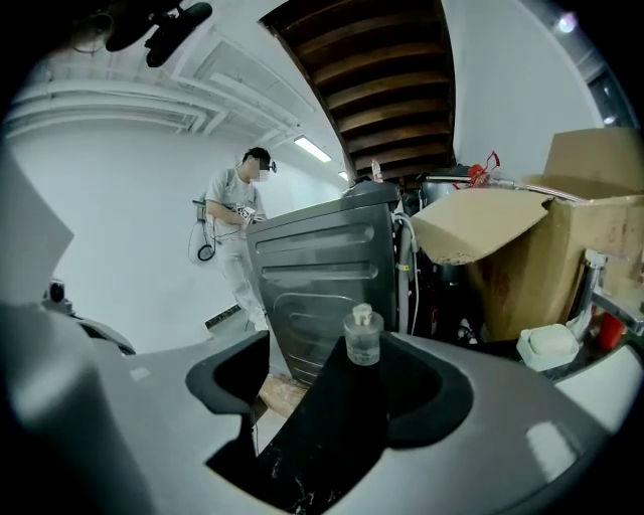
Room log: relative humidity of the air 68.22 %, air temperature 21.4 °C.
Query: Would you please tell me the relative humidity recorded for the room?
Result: 68.22 %
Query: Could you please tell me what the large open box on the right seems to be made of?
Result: Cardboard
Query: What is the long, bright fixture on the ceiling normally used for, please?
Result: Lighting the room
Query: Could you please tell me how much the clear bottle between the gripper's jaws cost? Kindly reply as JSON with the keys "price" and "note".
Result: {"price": null, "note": "The bottle's price can't be told from the photo."}
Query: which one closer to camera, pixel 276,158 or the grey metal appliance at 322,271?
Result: The grey metal appliance at 322,271 is nearer the lens.
